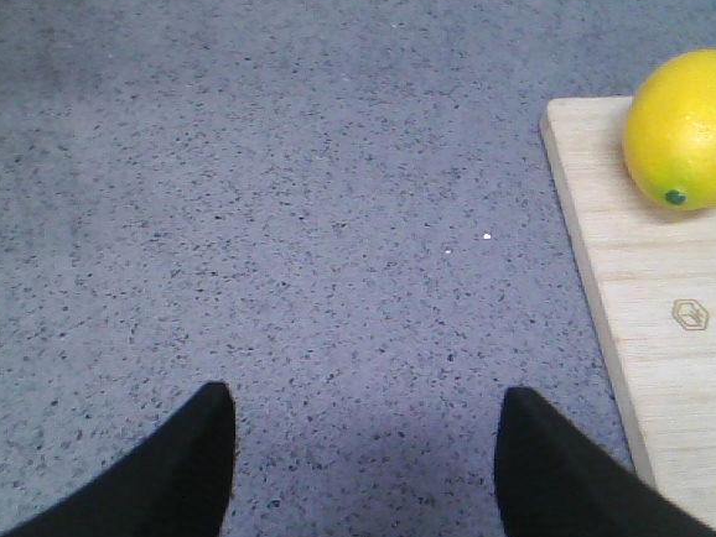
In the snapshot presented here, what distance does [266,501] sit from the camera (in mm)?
262

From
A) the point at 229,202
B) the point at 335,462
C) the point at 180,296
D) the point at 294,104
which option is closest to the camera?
the point at 335,462

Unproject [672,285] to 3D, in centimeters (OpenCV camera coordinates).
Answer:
(15.2, 0.8, 29.5)

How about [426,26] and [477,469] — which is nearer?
[477,469]

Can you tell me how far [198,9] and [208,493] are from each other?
37.6cm

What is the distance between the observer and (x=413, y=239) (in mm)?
324

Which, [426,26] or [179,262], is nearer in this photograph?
[179,262]

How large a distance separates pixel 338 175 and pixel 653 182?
161mm

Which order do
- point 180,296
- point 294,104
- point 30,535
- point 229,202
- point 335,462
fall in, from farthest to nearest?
point 294,104 → point 229,202 → point 180,296 → point 335,462 → point 30,535

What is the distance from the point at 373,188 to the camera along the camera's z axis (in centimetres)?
33.9

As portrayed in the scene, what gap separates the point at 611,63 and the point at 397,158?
16.1 centimetres

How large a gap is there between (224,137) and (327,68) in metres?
0.081

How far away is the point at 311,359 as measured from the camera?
29.1 centimetres

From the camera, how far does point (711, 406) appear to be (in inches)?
10.52

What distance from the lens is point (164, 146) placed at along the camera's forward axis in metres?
0.348

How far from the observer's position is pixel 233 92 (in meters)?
0.368

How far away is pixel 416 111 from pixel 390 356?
156 mm

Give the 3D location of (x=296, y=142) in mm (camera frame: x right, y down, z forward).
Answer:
(-35, -73, 352)

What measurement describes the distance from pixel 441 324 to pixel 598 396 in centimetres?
8.0

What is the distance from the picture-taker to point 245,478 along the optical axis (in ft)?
0.873

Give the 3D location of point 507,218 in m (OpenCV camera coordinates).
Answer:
(0.082, -0.027, 0.332)

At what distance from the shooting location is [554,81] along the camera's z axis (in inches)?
14.97

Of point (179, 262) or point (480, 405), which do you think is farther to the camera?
point (179, 262)
